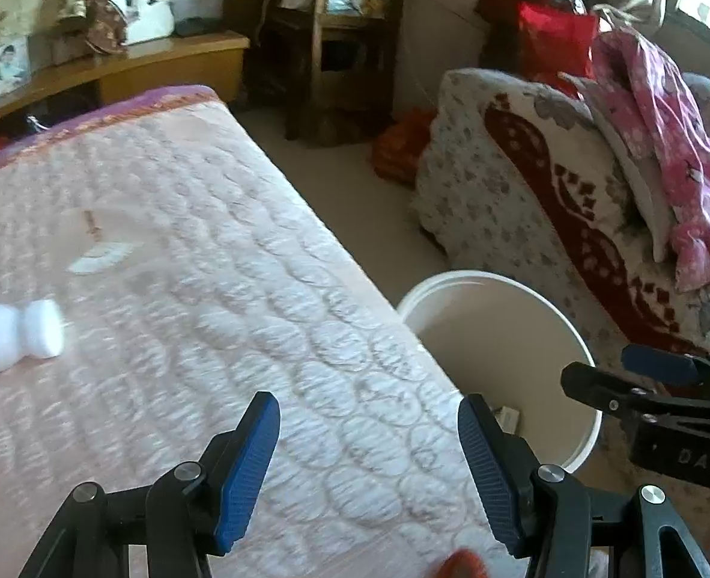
1. Which is farther away in this picture, the point at <473, 120> or the point at <633, 191>?
point at <473, 120>
2. farther from camera: the point at <606, 400> or the point at <216, 202>?
point at <216, 202>
3. the depth at the point at <365, 382>, in cm? Number only.
22.7
4. whats closer to the camera the point at <373, 414> or the point at <69, 159>
point at <373, 414>
5. Can you estimate how far the point at <633, 191> is from the point at <365, 382>, in cm? Number only.
64.5
